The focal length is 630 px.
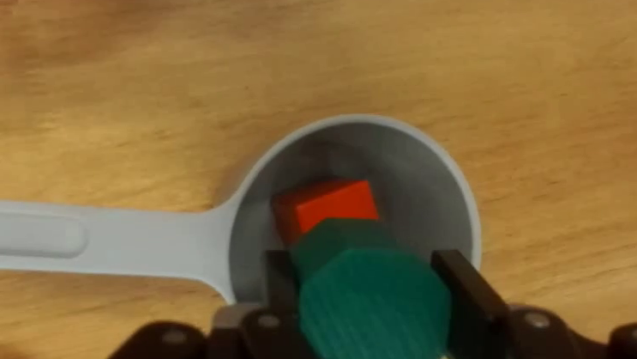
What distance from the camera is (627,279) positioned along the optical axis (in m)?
0.31

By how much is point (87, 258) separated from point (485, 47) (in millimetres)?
188

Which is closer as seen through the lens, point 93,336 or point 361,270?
point 361,270

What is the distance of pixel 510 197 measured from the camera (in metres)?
0.28

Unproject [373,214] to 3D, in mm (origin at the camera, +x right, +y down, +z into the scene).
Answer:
(19, 12, 223)

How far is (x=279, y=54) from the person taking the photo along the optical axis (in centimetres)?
24.5

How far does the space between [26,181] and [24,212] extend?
5.7cm

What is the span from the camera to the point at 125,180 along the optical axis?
0.23 meters

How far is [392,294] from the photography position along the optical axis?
0.15 meters

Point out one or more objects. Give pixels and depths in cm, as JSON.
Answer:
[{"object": "green block", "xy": [373, 310], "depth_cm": 15.2}, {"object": "orange-red block", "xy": [338, 203], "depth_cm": 21.7}]

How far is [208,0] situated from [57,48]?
0.190 feet

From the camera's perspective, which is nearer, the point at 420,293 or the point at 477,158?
the point at 420,293

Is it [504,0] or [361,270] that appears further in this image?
[504,0]

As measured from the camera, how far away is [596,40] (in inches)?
11.64

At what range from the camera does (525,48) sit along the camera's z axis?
0.929ft

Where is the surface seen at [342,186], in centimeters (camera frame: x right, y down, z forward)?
(0.8, 0.3, 22.0)

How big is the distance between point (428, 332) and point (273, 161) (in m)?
0.10

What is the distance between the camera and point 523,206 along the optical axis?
28.7cm
